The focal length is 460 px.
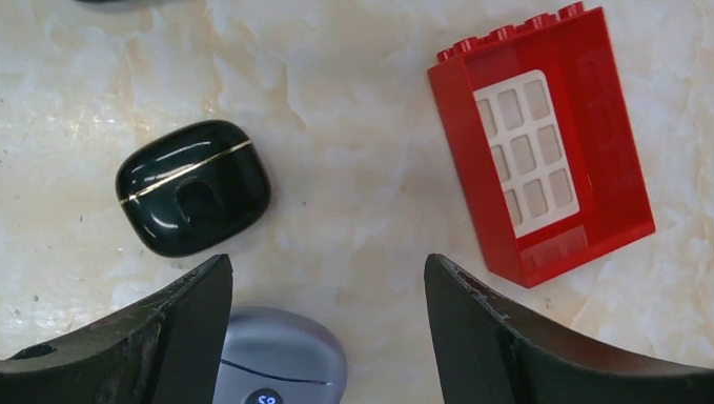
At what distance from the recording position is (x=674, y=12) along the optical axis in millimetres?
227

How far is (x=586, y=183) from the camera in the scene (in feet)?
0.716

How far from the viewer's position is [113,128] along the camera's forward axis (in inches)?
6.84

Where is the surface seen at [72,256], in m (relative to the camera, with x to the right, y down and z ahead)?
(-0.113, 0.021, 0.174)

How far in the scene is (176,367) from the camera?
0.308ft

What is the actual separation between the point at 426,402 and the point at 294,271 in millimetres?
91

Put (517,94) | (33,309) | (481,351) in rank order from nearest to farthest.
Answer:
(481,351)
(33,309)
(517,94)

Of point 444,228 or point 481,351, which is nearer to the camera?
point 481,351

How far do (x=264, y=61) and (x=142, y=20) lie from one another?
0.049 metres

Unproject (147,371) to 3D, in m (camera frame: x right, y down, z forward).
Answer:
(-0.038, 0.030, 0.080)

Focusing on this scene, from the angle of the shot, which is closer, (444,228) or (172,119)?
(172,119)

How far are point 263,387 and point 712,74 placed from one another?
26.3cm

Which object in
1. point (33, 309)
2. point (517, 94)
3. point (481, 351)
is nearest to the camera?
point (481, 351)

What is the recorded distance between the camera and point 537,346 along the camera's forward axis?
0.078m

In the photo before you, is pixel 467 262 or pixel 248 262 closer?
pixel 248 262

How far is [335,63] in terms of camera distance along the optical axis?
0.629 ft

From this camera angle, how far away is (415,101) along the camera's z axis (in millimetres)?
201

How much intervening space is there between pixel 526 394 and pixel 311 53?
0.155m

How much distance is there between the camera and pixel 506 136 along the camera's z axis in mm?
211

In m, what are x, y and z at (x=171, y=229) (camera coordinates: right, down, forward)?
(-0.067, 0.010, 0.163)

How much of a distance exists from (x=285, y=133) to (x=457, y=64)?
0.241 feet

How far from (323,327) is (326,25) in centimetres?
12.8

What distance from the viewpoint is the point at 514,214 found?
215 mm
